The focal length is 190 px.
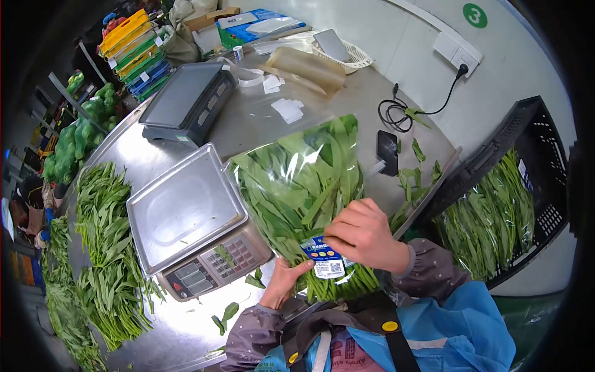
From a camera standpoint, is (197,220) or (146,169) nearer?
(197,220)

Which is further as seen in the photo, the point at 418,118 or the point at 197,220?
the point at 418,118

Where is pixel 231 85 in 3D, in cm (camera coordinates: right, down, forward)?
(-23.9, -41.9, 65.3)

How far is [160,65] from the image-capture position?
986mm

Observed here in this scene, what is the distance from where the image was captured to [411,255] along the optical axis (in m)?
0.23

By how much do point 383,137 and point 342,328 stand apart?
59.8 cm

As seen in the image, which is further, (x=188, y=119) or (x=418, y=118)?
(x=418, y=118)

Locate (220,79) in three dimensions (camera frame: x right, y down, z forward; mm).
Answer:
(-265, -414, 585)

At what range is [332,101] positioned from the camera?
683 mm

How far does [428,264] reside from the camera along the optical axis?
0.21m

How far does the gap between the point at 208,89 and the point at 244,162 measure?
43.7 centimetres

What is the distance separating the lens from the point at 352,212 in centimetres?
25.6

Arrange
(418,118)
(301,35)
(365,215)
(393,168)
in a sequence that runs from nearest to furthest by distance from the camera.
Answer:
1. (365,215)
2. (393,168)
3. (418,118)
4. (301,35)

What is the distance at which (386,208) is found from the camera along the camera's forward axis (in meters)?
0.96

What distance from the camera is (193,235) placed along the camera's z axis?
1.322 ft

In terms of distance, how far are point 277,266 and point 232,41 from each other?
139.7 cm

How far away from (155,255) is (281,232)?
348mm

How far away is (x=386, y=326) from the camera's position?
199 mm

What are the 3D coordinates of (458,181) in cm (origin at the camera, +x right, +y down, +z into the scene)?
(53.6, -2.7, 43.2)

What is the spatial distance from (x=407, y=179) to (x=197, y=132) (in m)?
0.72

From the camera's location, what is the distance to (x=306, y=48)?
751 millimetres

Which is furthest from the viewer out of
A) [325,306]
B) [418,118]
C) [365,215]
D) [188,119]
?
[418,118]

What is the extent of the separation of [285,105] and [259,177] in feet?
1.52
